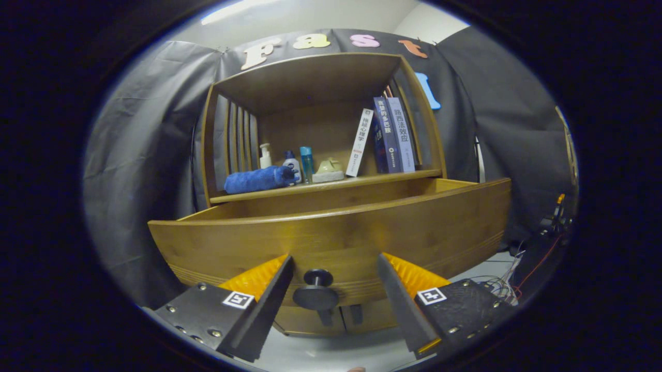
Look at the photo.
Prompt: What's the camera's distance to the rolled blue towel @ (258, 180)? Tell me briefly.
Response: Depth: 38.0cm.

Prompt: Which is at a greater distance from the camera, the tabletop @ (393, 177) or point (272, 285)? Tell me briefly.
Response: The tabletop @ (393, 177), it's more distant.

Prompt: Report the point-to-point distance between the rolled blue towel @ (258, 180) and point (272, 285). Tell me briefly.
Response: ~34.0cm

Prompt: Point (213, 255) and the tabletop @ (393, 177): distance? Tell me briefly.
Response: Roughly 33.1cm in a straight line.

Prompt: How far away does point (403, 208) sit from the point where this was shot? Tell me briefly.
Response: I'd estimate 13.9cm.

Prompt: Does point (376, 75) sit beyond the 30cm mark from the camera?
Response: Yes

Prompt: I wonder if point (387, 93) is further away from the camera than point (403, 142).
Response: Yes

